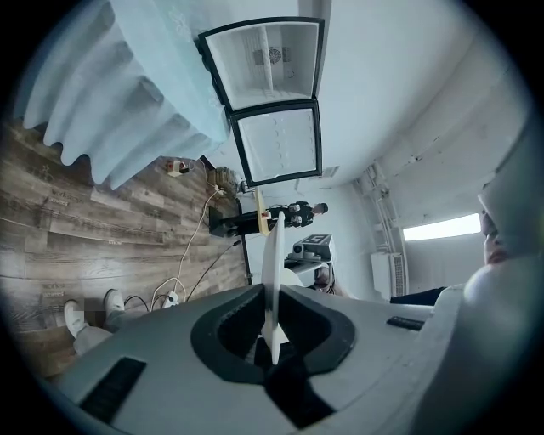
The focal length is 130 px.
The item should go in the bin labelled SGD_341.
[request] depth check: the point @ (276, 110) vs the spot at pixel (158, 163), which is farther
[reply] the spot at pixel (158, 163)
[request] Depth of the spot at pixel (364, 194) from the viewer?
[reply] approx. 257.6cm
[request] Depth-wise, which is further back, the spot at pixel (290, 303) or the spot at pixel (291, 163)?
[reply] the spot at pixel (291, 163)
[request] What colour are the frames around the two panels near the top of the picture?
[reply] The frames are black.
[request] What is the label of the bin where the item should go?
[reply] The bin is labelled SGD_341.
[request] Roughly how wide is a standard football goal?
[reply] A standard football goal is about 7.32 metres wide.
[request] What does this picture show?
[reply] It is a sideways fisheye view of an indoor room, with a gripper in the foreground, people around the room and a pleated cloth hanging over the floor.
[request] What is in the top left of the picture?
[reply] A pleated cloth
